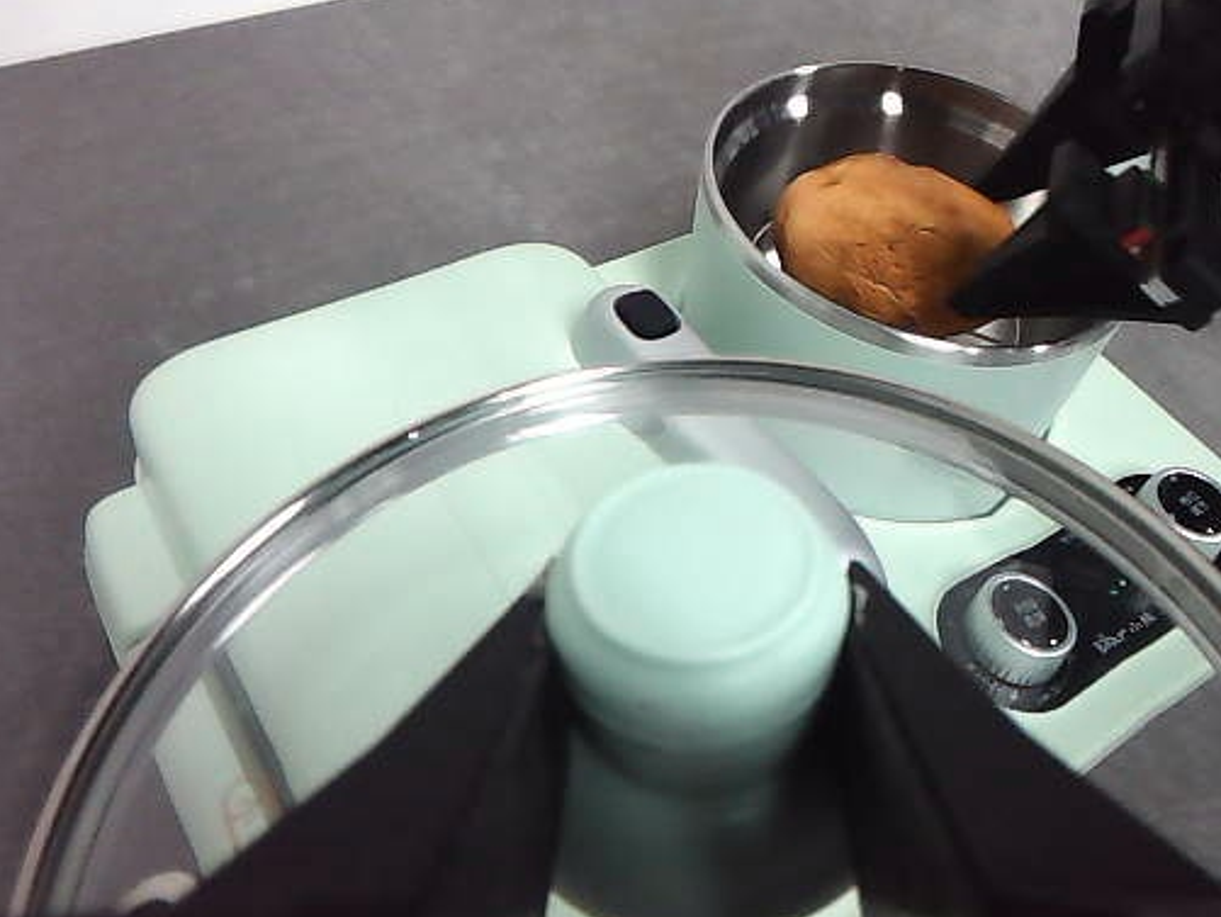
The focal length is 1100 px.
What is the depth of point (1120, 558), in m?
0.162
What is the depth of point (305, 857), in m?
0.072
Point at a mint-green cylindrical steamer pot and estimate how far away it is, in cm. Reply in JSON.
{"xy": [813, 115], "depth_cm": 42.7}
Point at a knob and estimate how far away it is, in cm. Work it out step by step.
Location: (1017, 626)
Endpoints: (990, 673), (1048, 586)
Size in pixels = √((1048 − 990)² + (673 − 586)²) = 105 px
Actual size ≈ 3.4 cm
Distance = focal length × actual size ÷ size in pixels = 1100 × 3.4 ÷ 105 = 35.6 cm
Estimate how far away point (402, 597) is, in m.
0.311
